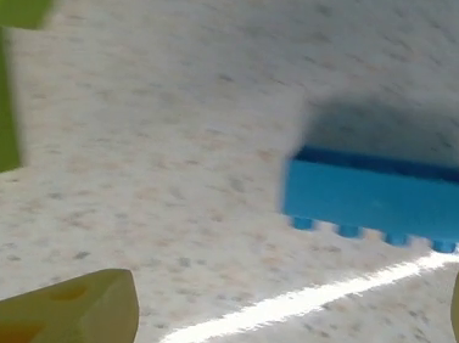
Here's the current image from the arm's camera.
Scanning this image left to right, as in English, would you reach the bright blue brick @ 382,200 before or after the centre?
After.
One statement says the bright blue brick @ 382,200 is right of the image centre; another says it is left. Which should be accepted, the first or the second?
The first.
